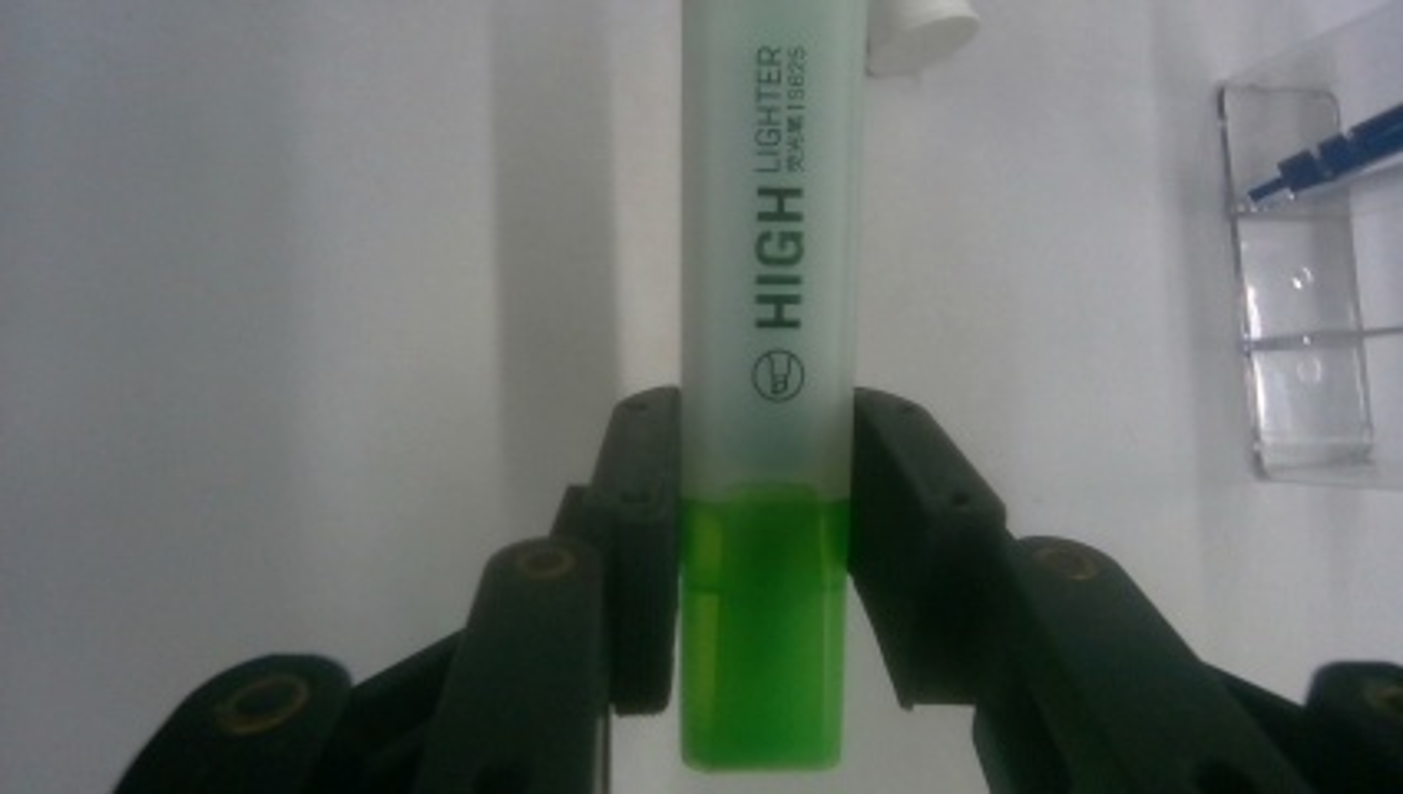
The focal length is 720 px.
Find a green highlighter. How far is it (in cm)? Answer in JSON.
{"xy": [772, 51], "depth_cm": 7.5}
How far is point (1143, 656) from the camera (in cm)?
5.5
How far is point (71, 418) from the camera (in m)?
0.126
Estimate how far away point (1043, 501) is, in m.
0.195
